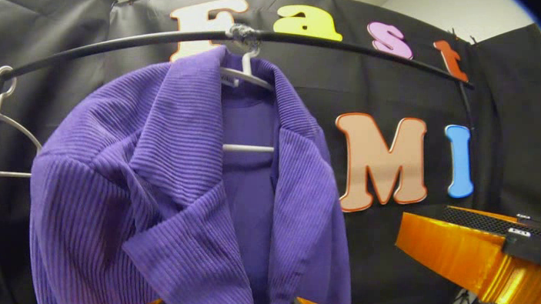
Question: Please compare the point at (395, 50) and the point at (201, 35) and say which is nearer to the camera.
1. the point at (201, 35) 2. the point at (395, 50)
Answer: 1

Question: How far would I have to move to get from the point at (201, 35) to the point at (275, 109) in a straight line?
1. 25.4 centimetres 2. 13.3 centimetres
Answer: 2

Question: Does the camera see the point at (275, 109) at a greater distance than the point at (356, 190)?
1. No 2. Yes
Answer: 1

Question: hey which is further back, the point at (82, 28) or the point at (304, 175)
1. the point at (82, 28) 2. the point at (304, 175)
Answer: 1

